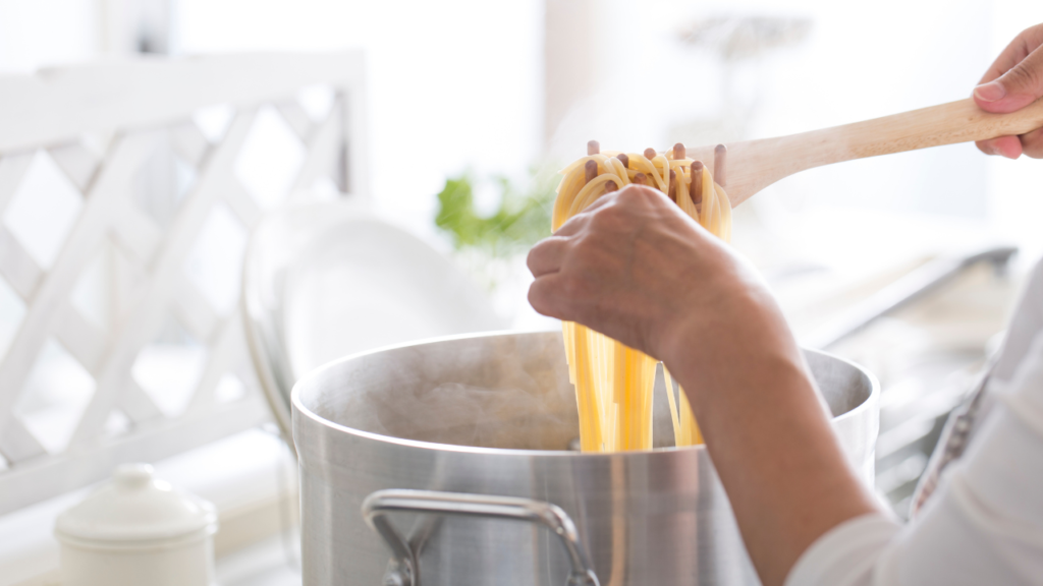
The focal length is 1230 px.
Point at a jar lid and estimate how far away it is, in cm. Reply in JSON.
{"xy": [135, 510], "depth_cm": 67.6}
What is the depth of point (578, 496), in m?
0.494
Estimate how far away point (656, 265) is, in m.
0.507
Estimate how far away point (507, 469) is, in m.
0.493
